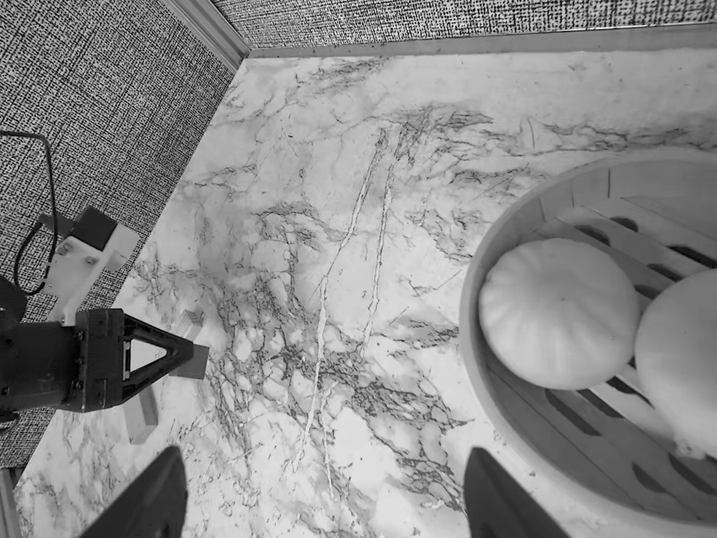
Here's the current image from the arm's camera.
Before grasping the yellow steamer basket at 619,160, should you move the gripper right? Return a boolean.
True
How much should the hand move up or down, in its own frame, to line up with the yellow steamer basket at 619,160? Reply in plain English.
The yellow steamer basket at 619,160 is 4.0 cm up.
